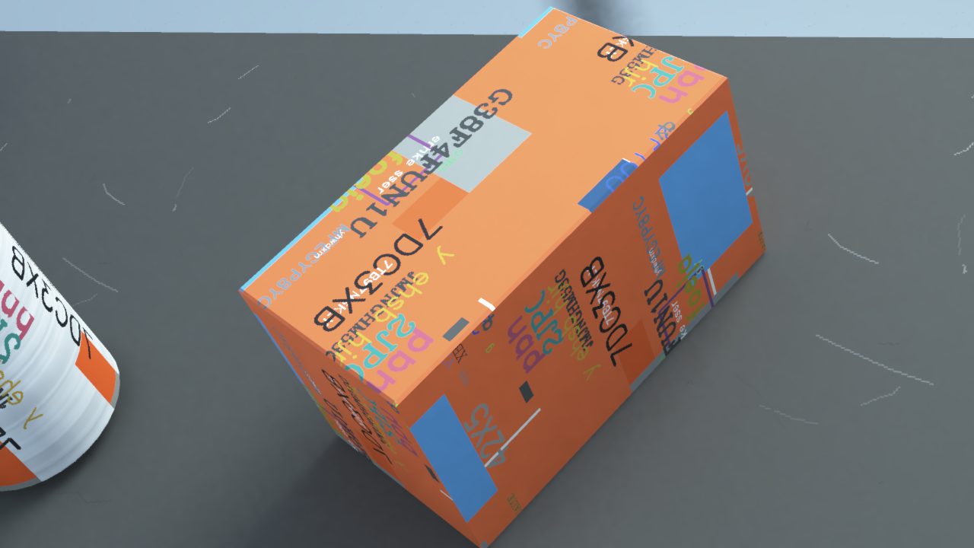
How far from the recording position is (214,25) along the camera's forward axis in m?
2.290

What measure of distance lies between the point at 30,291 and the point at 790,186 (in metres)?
0.233

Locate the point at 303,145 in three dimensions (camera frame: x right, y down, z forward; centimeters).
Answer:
(-6.8, -4.8, 50.6)

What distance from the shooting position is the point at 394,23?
2.144m

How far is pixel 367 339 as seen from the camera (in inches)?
13.19

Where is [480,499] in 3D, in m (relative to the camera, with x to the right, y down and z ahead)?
(-0.002, 0.060, 0.359)

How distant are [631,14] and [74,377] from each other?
165.2 centimetres

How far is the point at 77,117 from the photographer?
56.1cm

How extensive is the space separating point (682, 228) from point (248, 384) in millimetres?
153

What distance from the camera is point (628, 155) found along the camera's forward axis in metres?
0.349

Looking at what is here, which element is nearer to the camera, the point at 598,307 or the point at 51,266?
the point at 598,307

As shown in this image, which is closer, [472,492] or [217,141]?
[472,492]

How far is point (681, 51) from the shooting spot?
47.7 centimetres

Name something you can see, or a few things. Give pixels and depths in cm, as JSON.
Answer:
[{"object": "box", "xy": [517, 266], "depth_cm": 33.6}]

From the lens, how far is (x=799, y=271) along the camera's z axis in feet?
1.314

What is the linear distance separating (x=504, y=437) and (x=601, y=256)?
0.175 ft

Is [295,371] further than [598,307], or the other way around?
[295,371]

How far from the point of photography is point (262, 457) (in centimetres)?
41.6
